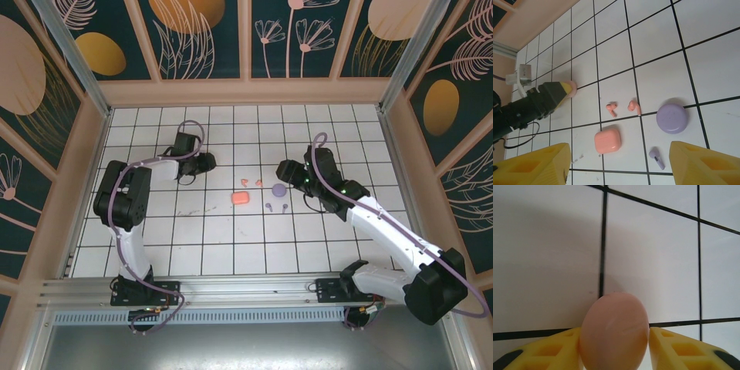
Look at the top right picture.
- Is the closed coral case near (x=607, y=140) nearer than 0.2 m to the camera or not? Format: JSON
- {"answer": false}
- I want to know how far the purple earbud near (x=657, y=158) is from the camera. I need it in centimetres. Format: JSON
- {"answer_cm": 24.7}
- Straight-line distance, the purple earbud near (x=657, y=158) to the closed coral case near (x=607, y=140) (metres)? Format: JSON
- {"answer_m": 0.099}
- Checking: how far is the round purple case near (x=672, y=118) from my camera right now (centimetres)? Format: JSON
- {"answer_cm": 23.7}
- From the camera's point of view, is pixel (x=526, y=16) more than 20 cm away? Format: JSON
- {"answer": true}
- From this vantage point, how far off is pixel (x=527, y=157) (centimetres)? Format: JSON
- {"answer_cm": 7.1}
